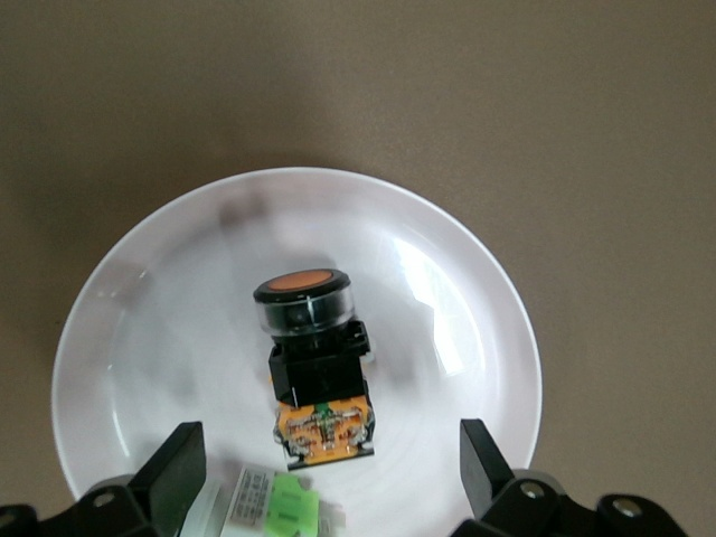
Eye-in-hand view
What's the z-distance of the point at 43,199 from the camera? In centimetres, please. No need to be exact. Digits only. 16
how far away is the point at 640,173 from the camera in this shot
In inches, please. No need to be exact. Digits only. 7
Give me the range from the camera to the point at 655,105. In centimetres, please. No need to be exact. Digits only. 17
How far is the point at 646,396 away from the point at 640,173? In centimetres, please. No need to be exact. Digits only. 10
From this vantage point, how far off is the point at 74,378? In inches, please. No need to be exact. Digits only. 6
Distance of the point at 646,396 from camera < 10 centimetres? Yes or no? No
